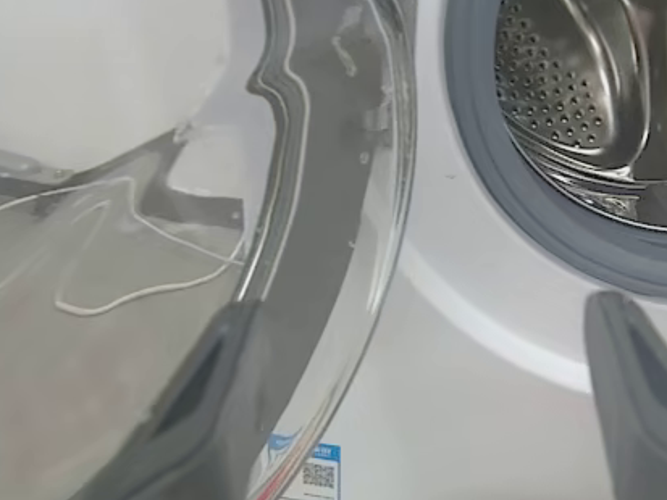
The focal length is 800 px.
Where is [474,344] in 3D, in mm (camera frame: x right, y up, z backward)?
(100, -68, -560)

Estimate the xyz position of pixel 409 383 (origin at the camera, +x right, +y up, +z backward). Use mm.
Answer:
(57, -100, -594)

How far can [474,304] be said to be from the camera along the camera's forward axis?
1.843ft

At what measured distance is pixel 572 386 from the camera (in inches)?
21.83

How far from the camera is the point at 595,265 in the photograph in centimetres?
52.4

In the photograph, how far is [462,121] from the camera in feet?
1.652

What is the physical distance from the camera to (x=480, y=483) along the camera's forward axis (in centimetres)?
62.8

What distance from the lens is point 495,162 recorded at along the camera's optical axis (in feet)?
1.673

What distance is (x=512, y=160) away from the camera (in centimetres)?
50.3

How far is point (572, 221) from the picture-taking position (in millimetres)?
522

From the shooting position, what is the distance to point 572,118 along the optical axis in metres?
0.865

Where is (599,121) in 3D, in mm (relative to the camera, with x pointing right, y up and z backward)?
(296, 144, -859)
